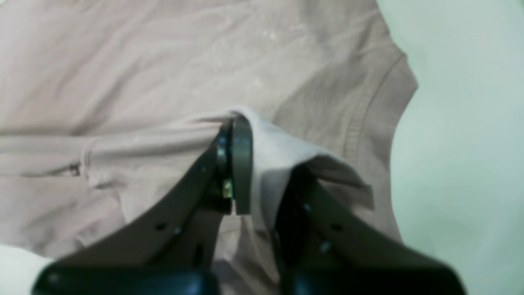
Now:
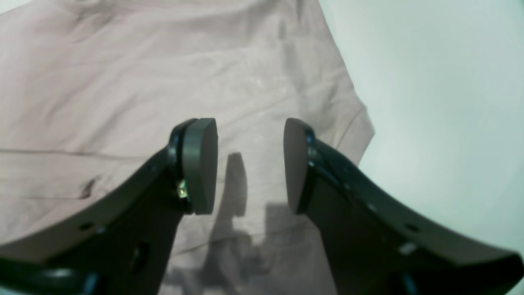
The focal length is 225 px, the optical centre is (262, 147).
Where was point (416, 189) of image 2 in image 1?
[473, 153]
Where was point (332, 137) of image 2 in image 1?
[362, 95]
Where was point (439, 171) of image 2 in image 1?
[503, 129]
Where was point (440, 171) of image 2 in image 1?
[505, 128]
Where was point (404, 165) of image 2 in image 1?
[456, 124]
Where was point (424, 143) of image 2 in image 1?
[483, 94]
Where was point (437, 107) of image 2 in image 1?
[500, 48]
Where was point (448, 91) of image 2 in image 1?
[515, 26]
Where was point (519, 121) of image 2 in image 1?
out of view
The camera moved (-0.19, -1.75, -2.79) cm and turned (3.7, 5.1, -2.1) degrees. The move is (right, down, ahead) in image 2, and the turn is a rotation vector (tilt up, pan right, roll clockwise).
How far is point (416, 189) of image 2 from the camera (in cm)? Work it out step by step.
Match in image 1: (473, 153)
Lens distortion: small
Corrected for the turn = (473, 153) rotated by (-3.7, -5.1, 2.1) degrees = (438, 173)
Parallax in x = 438 - 416 = 22 px
Pixels from centre = 438 - 262 = 176 px
Depth = (focal length × move right - pixels from centre × move ahead) / parallax = (225 × (-0.19) - 176 × (-2.79)) / 22 = (-42.75 - (-491.04)) / 22 = 448.29 / 22 = 20.4 cm
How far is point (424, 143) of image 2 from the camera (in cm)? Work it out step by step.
Match in image 1: (483, 94)
Lens distortion: small
Corrected for the turn = (483, 94) rotated by (-3.7, -5.1, 2.1) degrees = (446, 120)
Parallax in y = 120 - 143 = -23 px
Pixels from centre = 120 - 147 = -27 px
Depth = (focal length × move down - pixels from centre × move ahead) / parallax = (225 × (-1.75) - (-27) × (-2.79)) / (-23) = (-393.75 - 75.33) / (-23) = -469.08 / (-23) = 20.4 cm
